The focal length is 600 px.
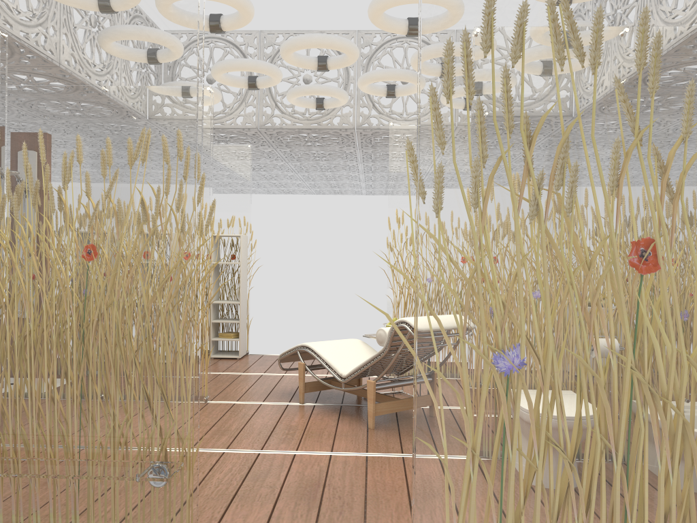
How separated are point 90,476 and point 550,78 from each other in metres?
2.05

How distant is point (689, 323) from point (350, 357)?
3.85 m

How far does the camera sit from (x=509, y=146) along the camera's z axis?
1.16 meters

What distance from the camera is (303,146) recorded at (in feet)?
28.0

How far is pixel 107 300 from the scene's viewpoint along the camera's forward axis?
96.8 inches

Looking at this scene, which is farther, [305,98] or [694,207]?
[305,98]

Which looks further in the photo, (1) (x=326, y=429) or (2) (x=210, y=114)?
(2) (x=210, y=114)

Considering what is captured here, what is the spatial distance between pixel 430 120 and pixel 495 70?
156 millimetres

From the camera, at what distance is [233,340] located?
7.13 m

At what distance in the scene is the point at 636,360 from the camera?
115cm

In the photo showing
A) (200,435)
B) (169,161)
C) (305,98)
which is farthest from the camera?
(305,98)

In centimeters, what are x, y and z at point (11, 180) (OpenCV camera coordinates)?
(-138, -33, 248)

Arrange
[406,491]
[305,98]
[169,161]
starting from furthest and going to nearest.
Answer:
[305,98] > [406,491] > [169,161]

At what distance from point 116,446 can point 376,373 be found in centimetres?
250

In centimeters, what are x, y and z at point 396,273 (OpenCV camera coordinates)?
(49, 12, 616)

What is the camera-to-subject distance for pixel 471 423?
1161 millimetres

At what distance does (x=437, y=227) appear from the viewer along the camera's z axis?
3.81ft

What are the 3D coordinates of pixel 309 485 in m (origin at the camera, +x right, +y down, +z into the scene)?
(-0.21, 1.18, 3.18)

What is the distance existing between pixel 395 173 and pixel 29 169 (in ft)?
13.5

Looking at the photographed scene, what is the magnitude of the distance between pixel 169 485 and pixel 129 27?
1.87 metres

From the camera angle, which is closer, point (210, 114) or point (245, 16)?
point (245, 16)

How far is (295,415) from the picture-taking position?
463 centimetres

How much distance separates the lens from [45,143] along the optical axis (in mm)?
2468
